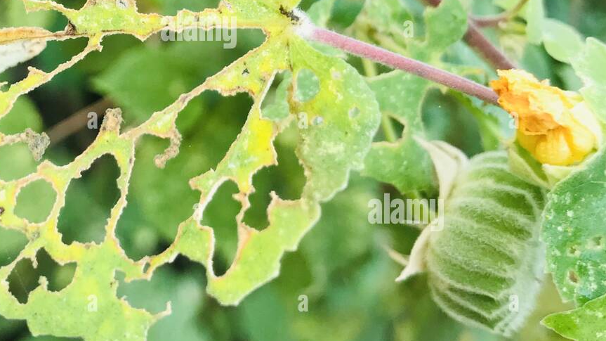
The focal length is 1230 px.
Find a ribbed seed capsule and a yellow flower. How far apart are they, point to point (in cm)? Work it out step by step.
Ribbed seed capsule: pixel (488, 247), depth ≈ 11.4 cm
Yellow flower: pixel (548, 118), depth ≈ 10.7 cm
Difference in the image plane ≈ 1.3 cm
Depth difference = 11.4 - 10.7 = 0.7 cm
Total distance = sqrt(difference in the image plane^2 + depth difference^2) = sqrt(1.3^2 + 0.7^2) = 1.5 cm
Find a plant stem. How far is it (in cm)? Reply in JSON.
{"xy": [397, 60], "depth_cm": 11.0}
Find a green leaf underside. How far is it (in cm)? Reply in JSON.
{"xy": [102, 15], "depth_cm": 11.4}
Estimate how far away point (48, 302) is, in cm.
11.0
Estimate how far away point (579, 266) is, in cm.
10.8
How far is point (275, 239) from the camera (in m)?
0.11
